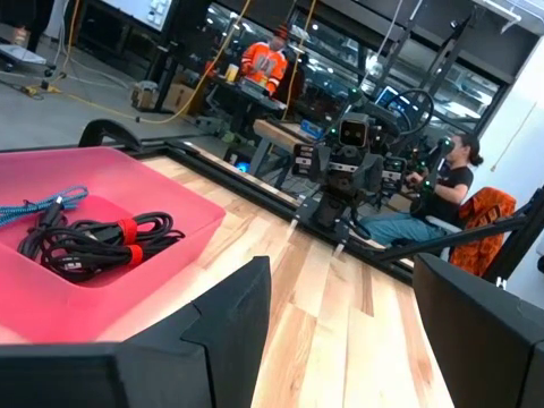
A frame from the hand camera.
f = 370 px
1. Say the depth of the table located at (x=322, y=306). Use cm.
50.8
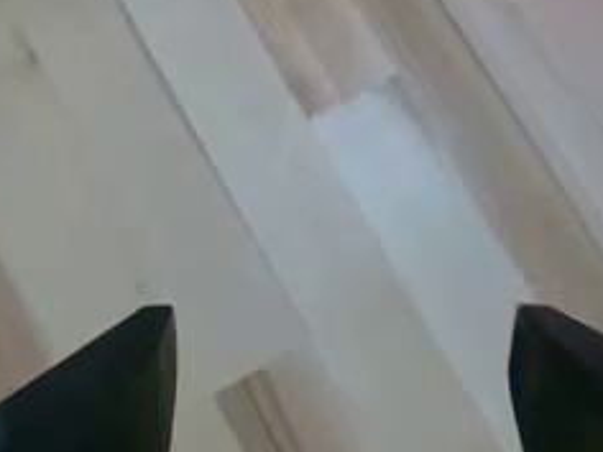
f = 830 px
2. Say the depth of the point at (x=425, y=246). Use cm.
35.4
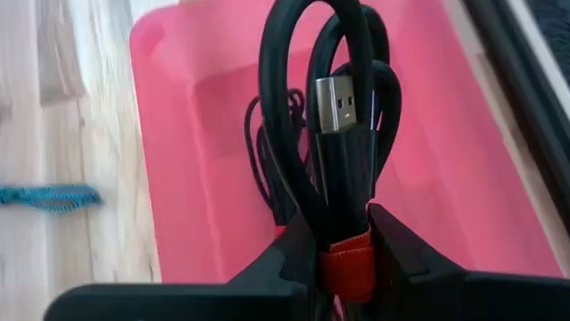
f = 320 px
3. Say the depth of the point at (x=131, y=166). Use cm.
26.3
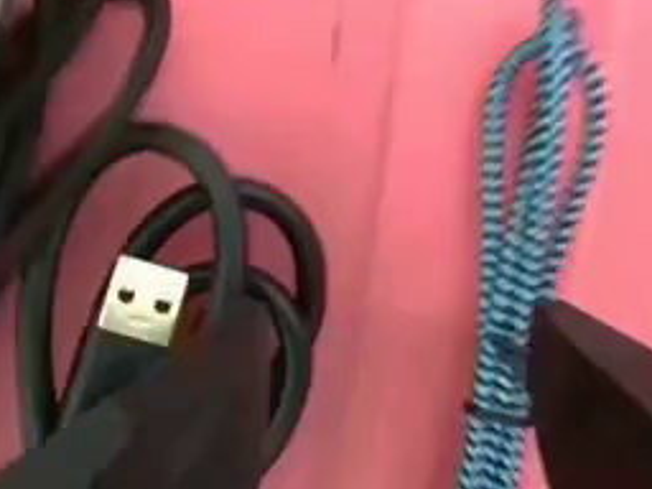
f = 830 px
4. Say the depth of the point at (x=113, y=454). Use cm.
6.5
